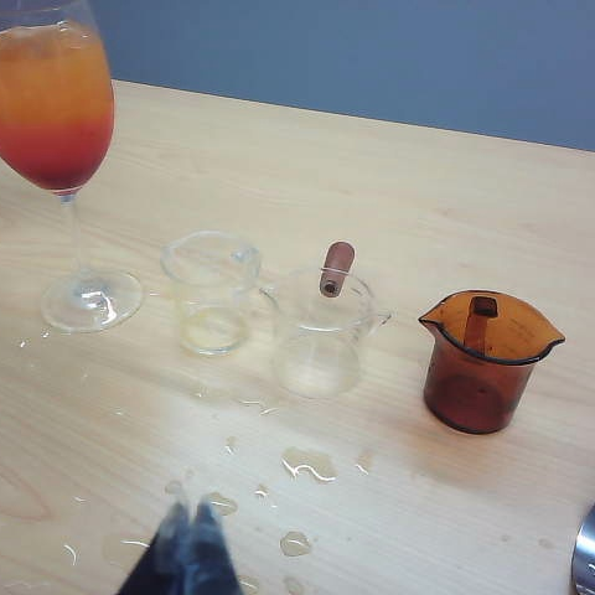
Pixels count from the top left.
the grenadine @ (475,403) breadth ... 6.4 centimeters
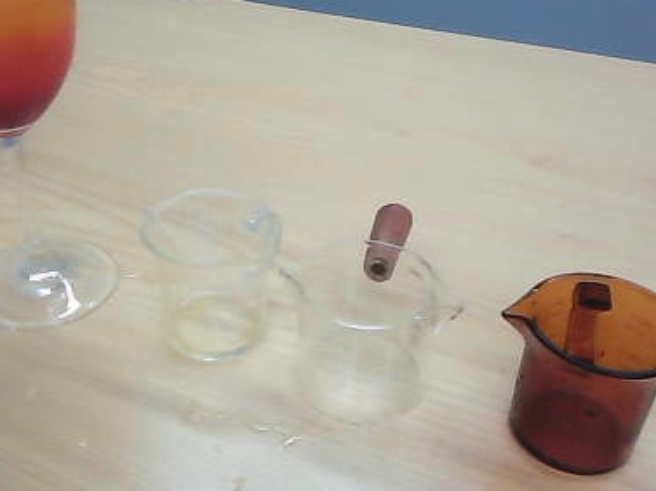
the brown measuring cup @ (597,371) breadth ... 6.2 centimeters
